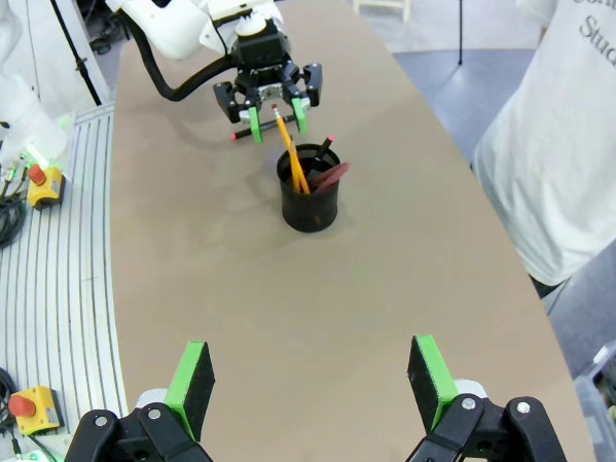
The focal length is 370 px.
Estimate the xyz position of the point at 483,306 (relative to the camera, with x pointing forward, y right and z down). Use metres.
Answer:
(0.479, 0.247, 0.104)

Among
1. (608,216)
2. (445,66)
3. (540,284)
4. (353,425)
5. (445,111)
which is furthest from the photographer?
(445,66)

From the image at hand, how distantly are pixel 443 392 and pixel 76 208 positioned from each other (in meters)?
0.848

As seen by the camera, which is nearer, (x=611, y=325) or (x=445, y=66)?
(x=611, y=325)

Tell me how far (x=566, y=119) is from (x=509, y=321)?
1.032 feet

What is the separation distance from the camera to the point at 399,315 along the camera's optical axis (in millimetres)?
477

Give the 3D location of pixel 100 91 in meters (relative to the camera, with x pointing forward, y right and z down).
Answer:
(1.772, -1.157, -0.790)

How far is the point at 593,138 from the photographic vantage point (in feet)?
1.373

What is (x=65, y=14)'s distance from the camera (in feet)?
4.393

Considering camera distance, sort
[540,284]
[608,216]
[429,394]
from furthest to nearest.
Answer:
[540,284]
[608,216]
[429,394]

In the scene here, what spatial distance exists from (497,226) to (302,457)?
0.438 metres

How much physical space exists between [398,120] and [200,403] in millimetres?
622

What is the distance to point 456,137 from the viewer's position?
6.196ft

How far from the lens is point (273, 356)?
45.4cm

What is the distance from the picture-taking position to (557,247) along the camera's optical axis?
55.3 cm

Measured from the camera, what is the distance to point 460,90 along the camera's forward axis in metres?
2.088

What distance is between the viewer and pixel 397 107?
2.175ft

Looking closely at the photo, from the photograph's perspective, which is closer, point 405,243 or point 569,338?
point 405,243

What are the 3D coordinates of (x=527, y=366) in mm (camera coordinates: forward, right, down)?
(433, 304, 186)

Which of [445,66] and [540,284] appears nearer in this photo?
[540,284]

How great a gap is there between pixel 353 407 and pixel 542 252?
447 mm

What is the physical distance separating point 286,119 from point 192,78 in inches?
7.21

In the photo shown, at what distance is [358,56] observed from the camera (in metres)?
0.743
